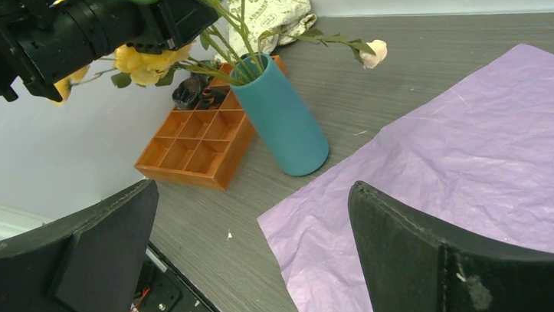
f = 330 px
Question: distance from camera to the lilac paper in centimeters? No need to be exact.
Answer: 45

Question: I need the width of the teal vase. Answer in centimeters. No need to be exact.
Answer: 8

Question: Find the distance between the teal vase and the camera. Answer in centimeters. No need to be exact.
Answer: 49

